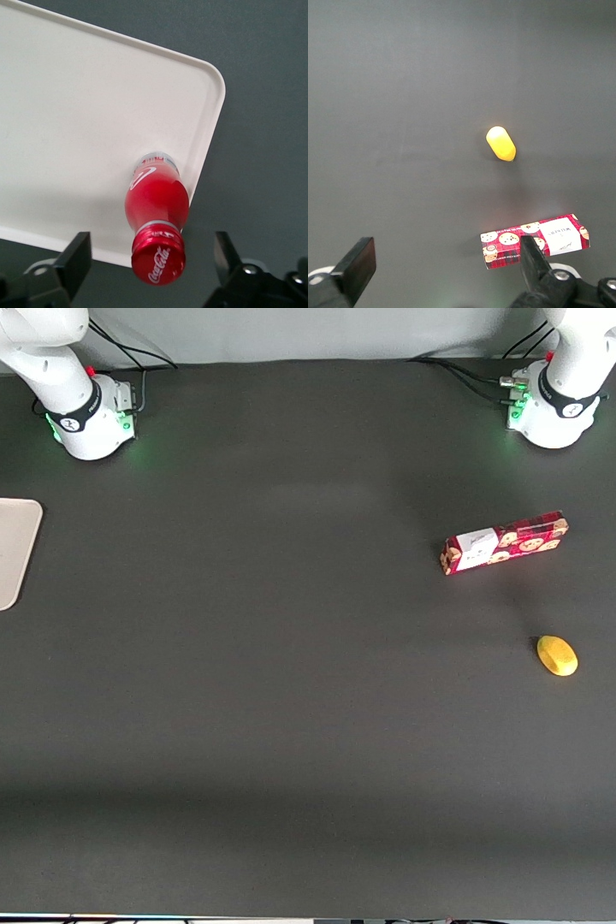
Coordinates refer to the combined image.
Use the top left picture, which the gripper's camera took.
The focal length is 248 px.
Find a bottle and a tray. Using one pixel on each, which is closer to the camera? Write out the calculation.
Bottle: at (156, 202), depth: about 17.5 cm
Tray: at (53, 147), depth: about 28.0 cm
Depths: 17.5 < 28.0
Closer to the camera: bottle
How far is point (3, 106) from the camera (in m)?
0.27
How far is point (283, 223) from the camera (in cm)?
32.2
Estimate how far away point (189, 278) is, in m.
0.32
